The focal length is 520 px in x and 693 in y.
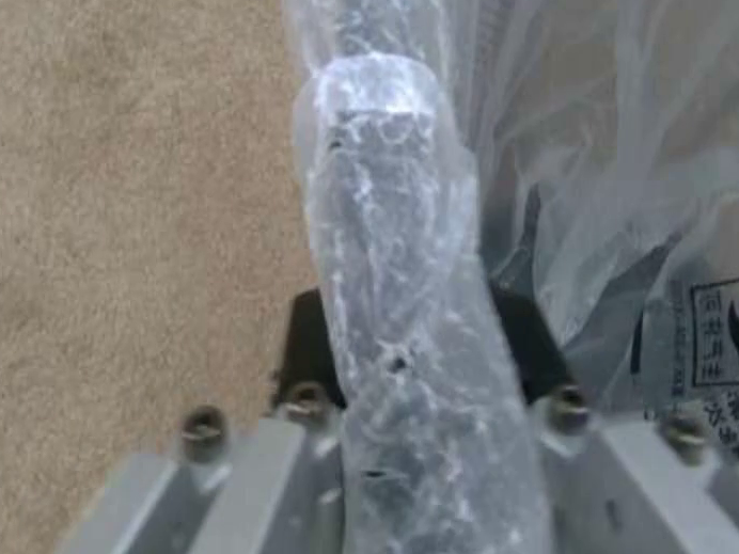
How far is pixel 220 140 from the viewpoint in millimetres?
358

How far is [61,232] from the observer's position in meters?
0.35

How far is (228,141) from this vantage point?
1.173 feet

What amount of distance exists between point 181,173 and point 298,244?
3.53 inches

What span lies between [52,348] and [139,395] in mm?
65

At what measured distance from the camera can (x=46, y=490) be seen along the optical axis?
31.1 centimetres

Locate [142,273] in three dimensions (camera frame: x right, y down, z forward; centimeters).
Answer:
(-15.1, -0.2, 33.9)

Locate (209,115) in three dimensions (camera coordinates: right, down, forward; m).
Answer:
(-0.112, -0.085, 0.361)

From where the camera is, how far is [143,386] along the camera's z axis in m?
0.32

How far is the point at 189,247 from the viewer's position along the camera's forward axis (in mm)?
342

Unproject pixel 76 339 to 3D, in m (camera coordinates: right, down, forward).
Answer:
(-0.192, 0.031, 0.332)

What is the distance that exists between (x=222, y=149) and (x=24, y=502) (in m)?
0.21

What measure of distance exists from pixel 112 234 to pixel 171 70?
3.83 inches

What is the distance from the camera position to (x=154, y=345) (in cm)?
33.0

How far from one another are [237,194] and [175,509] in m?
0.29

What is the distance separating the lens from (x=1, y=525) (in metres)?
0.31

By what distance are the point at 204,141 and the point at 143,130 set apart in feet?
0.14

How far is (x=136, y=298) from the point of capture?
336 millimetres
